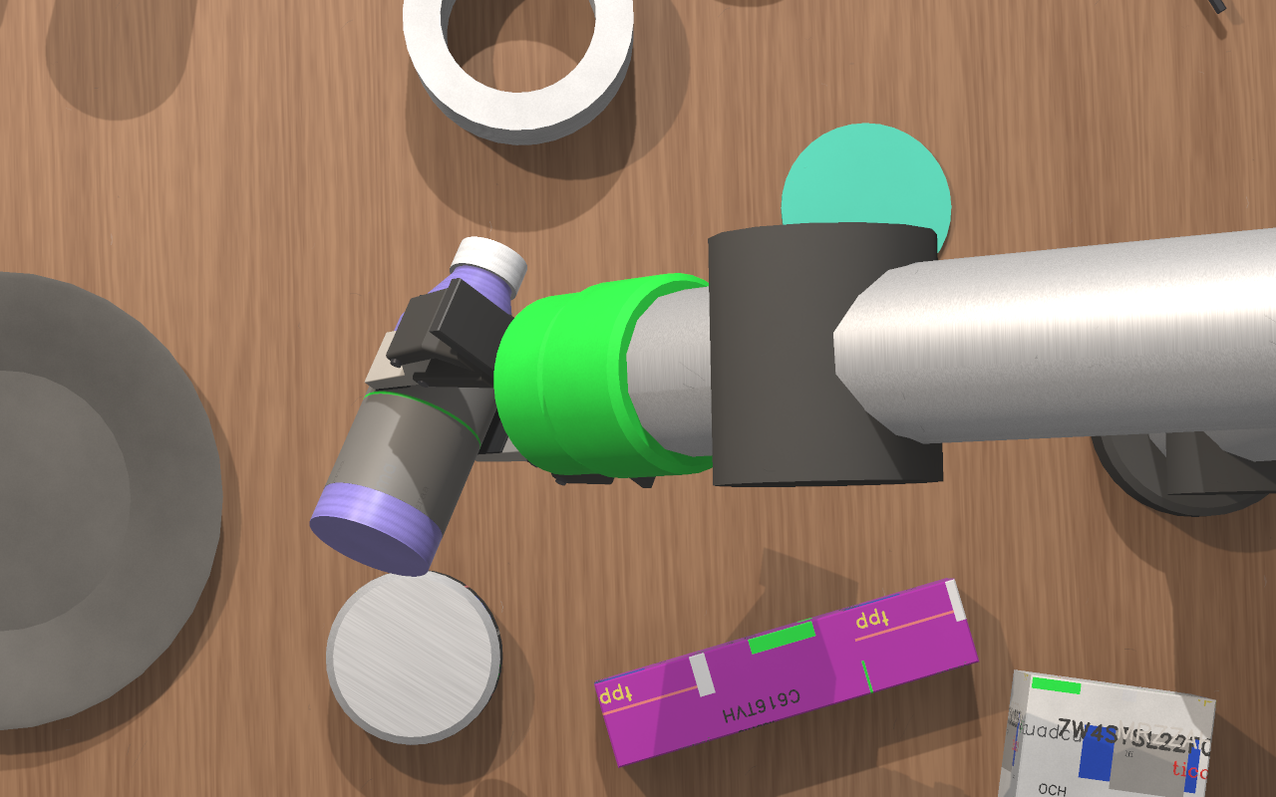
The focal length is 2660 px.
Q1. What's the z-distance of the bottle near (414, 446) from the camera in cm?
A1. 105 centimetres

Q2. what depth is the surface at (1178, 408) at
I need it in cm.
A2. 82 centimetres

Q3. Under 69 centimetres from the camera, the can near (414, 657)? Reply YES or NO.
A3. NO

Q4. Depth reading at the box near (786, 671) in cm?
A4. 129 centimetres

